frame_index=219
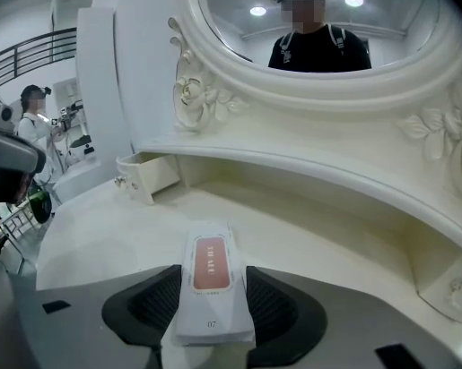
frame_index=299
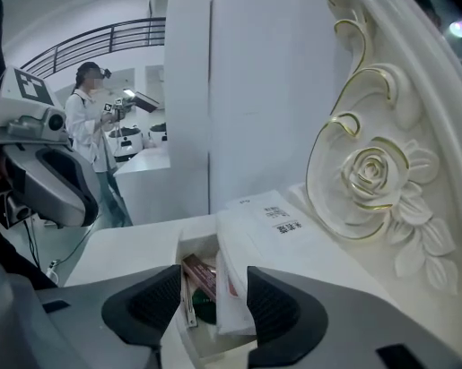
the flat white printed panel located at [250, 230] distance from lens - 16.1 cm
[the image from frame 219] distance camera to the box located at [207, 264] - 9.9 cm
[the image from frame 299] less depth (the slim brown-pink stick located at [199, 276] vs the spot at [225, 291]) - The spot at [225, 291]
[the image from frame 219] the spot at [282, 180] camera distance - 23.0 cm
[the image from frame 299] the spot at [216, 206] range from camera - 82.4 cm
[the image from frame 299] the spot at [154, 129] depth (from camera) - 181.9 cm
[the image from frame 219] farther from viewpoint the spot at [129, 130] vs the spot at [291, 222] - The spot at [129, 130]
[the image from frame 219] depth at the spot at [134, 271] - 10.4 cm
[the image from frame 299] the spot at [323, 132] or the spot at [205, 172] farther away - The spot at [205, 172]
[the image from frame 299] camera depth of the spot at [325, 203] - 15.6 cm
